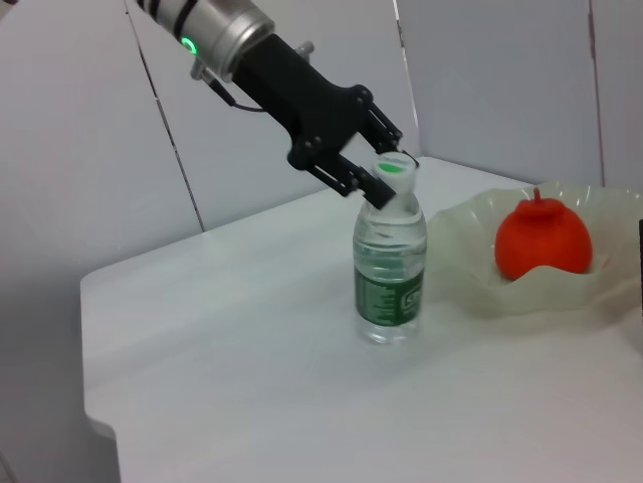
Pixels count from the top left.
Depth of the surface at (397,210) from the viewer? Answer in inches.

Depth: 18.6 inches.

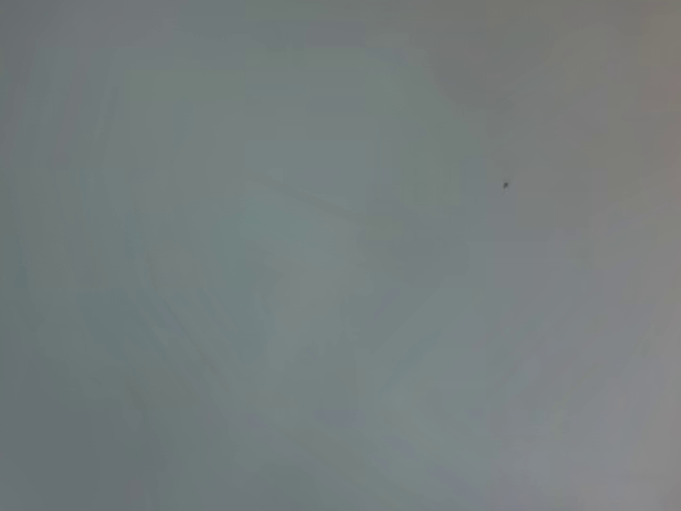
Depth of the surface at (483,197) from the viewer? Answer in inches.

Depth: 7.8 inches.

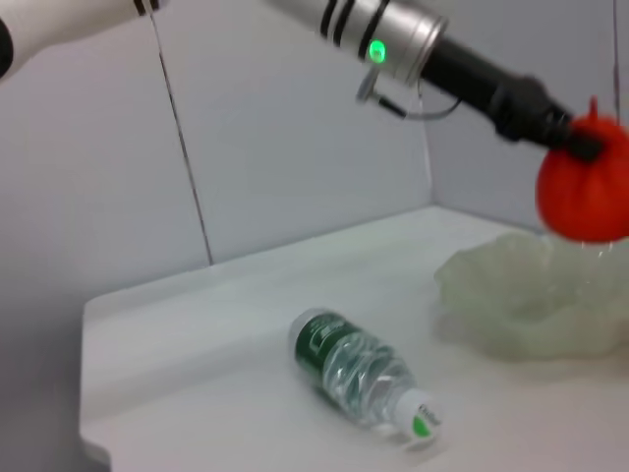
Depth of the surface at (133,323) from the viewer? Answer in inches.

Depth: 29.9 inches.

